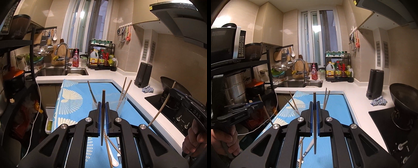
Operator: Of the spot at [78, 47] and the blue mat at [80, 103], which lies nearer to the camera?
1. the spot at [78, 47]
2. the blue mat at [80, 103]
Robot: 2
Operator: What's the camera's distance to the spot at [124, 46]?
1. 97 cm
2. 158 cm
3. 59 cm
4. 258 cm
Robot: 1
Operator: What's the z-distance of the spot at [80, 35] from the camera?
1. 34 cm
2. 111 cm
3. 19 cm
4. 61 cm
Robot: 2
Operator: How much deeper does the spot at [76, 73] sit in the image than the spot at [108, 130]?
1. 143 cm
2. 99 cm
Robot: 2
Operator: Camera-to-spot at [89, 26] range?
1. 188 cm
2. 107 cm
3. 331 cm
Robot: 2
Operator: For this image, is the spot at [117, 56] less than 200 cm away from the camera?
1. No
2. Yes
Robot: 2
